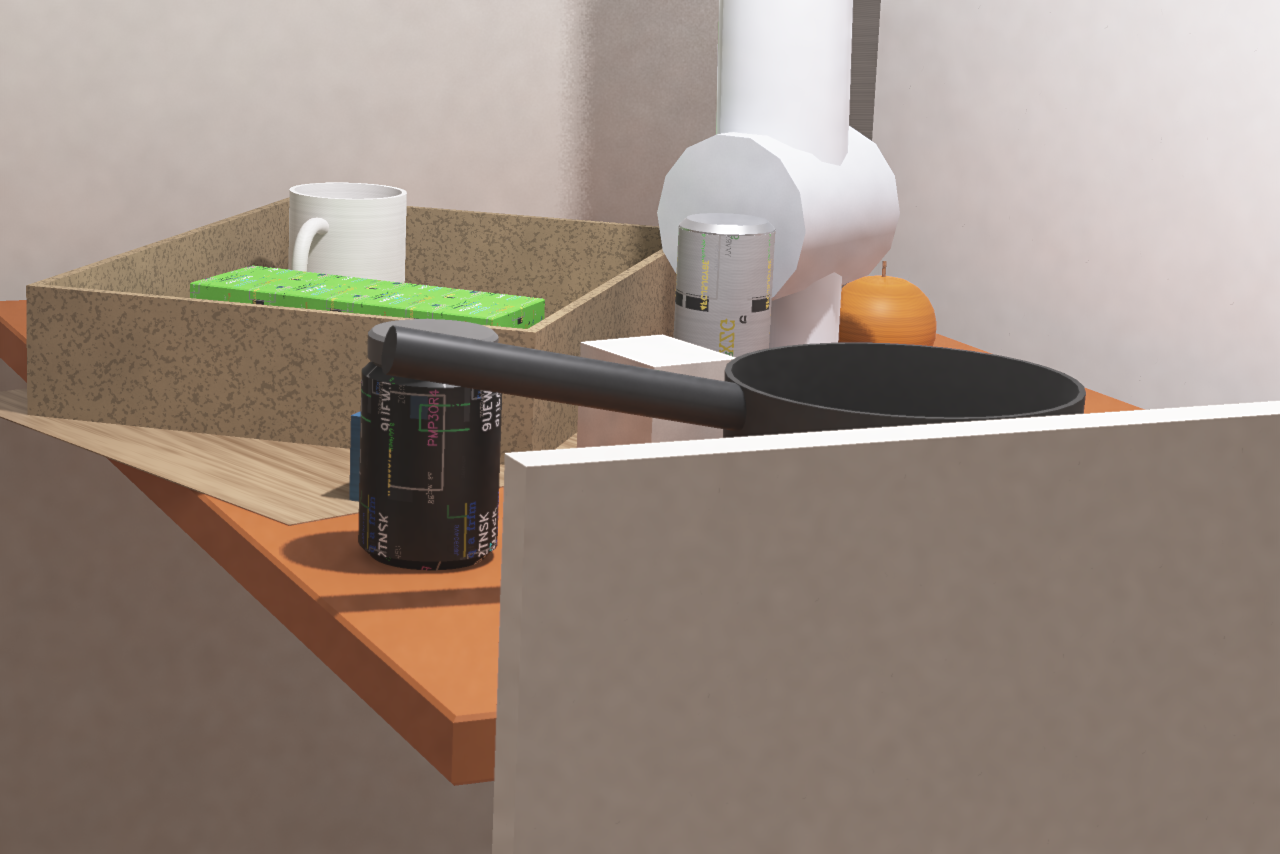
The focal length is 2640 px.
**How far is point (479, 445) away from the jar at (427, 462)? Reply in plain English.**
The distance from point (479, 445) to the jar at (427, 462) is 0.03 m.

**The jar at (427, 462) — depth? Reply in plain English.**
The distance from the camera to the jar at (427, 462) is 1.22 m.

**Report the depth value at point (110, 296). Reply in plain English.**
The photo places point (110, 296) at a depth of 1.48 m.

**Given 2 m, is point (341, 446) nearer the camera than that? True or false?**
True.

**Distance, point (144, 259) to point (349, 313)? Reply in plain English.**
In the real scene, point (144, 259) and point (349, 313) are separated by 0.23 m, point to point.

**Of the two, point (479, 445) and point (144, 259), which one is farther back? Reply in plain English.**
Out of point (479, 445) and point (144, 259), the one further from the camera is point (144, 259).

